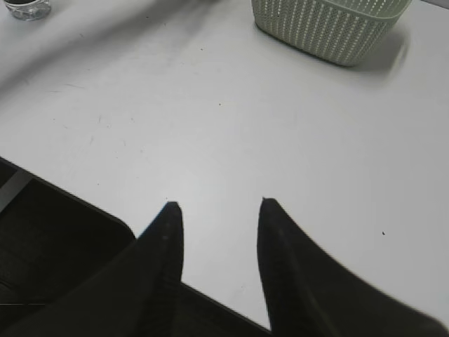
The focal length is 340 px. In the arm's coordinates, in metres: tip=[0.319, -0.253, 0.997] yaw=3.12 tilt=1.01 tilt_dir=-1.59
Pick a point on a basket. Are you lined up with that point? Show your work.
Basket: at (339, 31)
Where the gripper would land if lowered straight down: (219, 320)
Gap right in the picture ≈ 0.151 m
Gap up in the picture ≈ 0.321 m
Picture right, in the arm's axes = (cos(yaw), sin(yaw)) = (cos(3.12), sin(3.12)) = (-1.000, 0.022)
Picture up, in the arm's axes = (-sin(yaw), cos(yaw)) = (-0.022, -1.000)
Move = gap right × picture right + gap up × picture up = 0.151 × (-1.000, 0.022) + 0.321 × (-0.022, -1.000) = (-0.158, -0.318) m
New position = tip + move = (0.319, -0.253) + (-0.158, -0.318) = (0.161, -0.571) m
Distance to move = √((-0.158)² + (-0.318)²) = 0.355 m
Lined up (within 0.02 m)? 0.355 ≥ 0.02, so no
